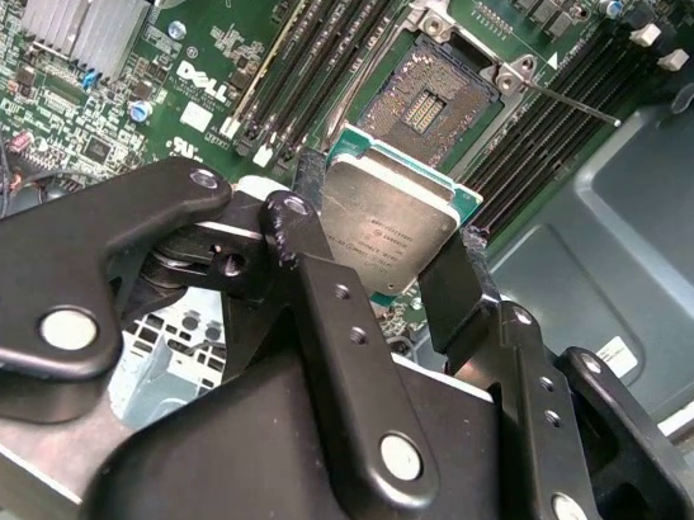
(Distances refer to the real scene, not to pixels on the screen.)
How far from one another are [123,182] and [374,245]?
0.077 meters

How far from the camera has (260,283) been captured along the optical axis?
0.365 ft

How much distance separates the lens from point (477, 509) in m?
0.072

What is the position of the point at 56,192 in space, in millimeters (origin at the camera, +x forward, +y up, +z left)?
(275, 38, 161)

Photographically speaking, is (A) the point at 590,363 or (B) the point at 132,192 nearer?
(B) the point at 132,192

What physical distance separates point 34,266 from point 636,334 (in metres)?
0.205

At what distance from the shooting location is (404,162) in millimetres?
137

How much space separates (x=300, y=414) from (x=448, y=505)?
0.079ft

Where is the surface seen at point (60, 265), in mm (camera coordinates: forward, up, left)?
(69, -1, 40)

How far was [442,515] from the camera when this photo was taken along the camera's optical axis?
0.222ft

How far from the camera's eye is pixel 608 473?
10.1 cm

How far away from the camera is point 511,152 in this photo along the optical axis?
0.266 metres

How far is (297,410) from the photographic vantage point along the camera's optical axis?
0.233 ft

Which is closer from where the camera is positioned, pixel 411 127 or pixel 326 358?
pixel 326 358

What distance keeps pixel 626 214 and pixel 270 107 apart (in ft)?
0.589

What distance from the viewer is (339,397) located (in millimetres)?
68

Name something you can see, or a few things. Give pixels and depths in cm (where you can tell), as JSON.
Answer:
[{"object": "cpu", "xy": [390, 221], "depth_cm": 14.3}, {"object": "thin wire lever", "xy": [572, 104]}]

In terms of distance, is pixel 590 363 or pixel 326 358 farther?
pixel 590 363
